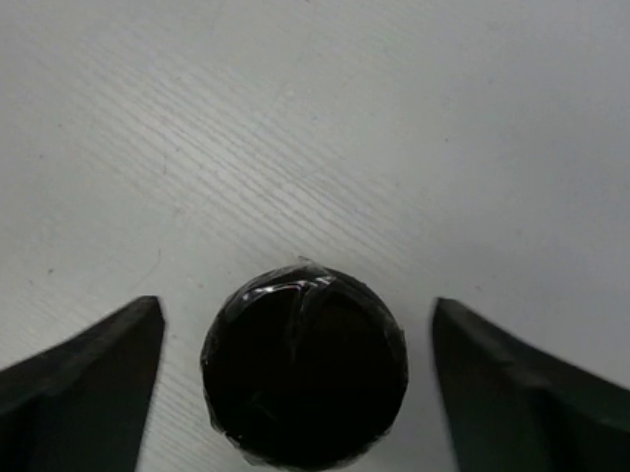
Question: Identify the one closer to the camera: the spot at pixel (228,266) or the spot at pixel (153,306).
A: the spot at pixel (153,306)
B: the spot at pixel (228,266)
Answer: A

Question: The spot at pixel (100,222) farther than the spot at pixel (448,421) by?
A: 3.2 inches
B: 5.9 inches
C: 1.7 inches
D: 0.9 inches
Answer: A

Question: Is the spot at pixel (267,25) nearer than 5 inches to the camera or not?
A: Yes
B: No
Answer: B

